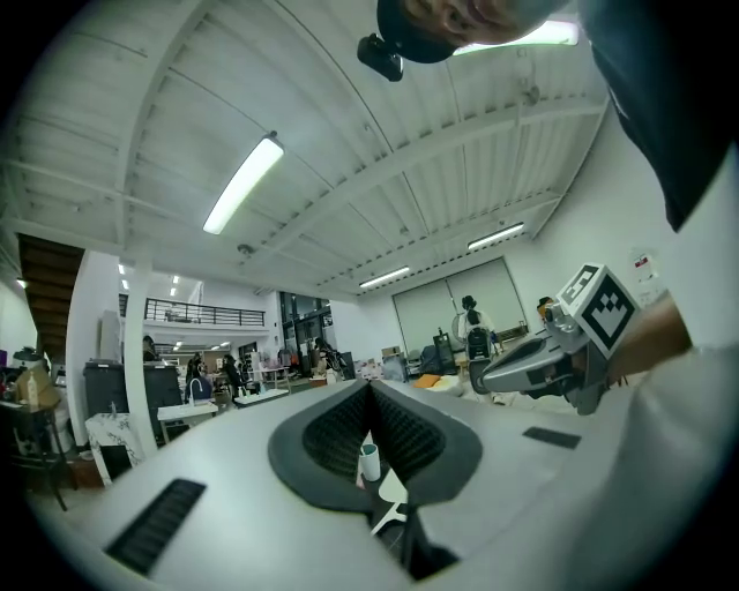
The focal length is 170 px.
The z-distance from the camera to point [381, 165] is 149 cm.
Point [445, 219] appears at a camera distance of 275 cm.
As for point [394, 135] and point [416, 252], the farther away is point [416, 252].
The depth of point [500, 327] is 399 cm.
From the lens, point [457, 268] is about 454 cm away.
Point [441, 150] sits 129 cm from the camera.
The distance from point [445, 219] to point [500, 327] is 331 cm.
